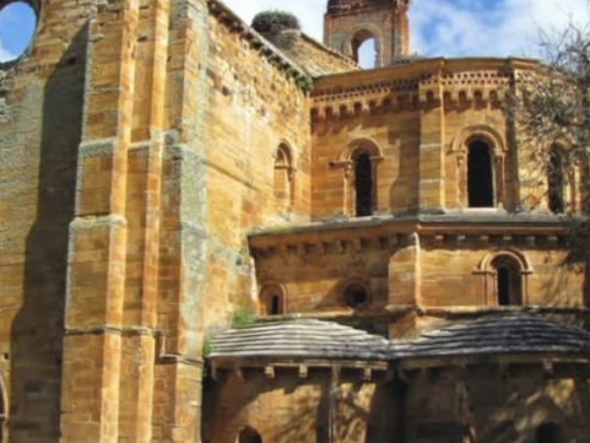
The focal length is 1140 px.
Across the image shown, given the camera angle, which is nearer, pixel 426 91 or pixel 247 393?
pixel 247 393

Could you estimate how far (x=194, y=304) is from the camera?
71.2 feet

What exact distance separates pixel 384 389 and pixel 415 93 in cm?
782

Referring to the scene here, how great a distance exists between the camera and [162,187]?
71.1ft

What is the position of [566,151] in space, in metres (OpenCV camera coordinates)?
(4.60, -1.19, 19.14)

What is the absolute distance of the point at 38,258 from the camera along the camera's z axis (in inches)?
885

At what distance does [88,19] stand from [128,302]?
597 cm

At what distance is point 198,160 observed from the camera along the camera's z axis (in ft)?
73.2

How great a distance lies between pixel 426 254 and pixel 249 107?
512cm

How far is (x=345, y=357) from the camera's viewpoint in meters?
21.5

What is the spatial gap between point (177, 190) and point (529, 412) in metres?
7.66

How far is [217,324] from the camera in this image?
22674 mm

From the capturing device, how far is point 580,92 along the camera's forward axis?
61.8ft

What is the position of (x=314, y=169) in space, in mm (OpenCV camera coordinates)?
(477, -1243, 27534)

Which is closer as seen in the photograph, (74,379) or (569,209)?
(74,379)

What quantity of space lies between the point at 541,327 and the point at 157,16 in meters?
9.54

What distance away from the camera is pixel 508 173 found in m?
25.7

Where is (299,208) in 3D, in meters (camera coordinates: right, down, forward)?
(0.12, -0.32, 26.80)

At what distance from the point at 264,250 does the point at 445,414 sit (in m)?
5.66

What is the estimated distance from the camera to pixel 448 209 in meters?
25.7
